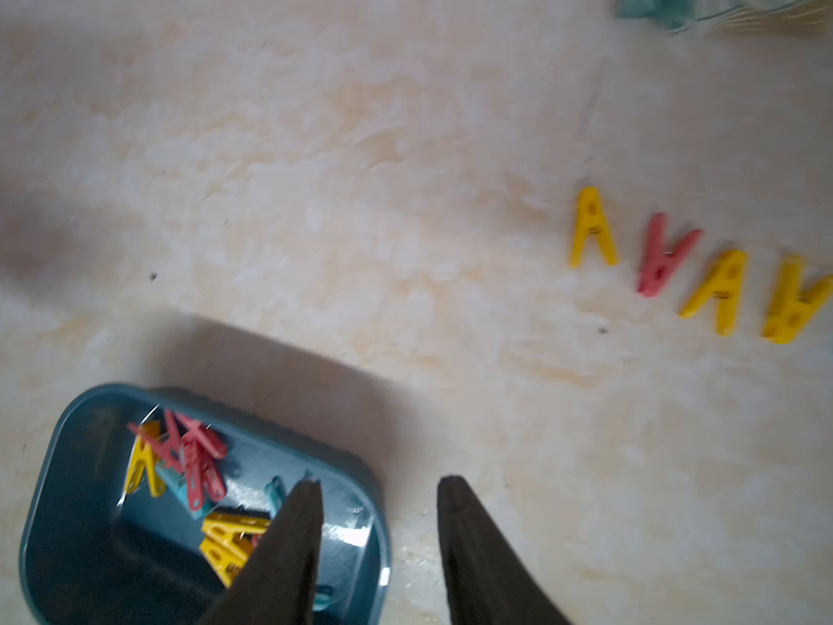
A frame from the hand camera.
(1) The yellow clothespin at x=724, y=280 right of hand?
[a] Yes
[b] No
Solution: a
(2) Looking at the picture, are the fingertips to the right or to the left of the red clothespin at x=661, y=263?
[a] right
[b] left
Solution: b
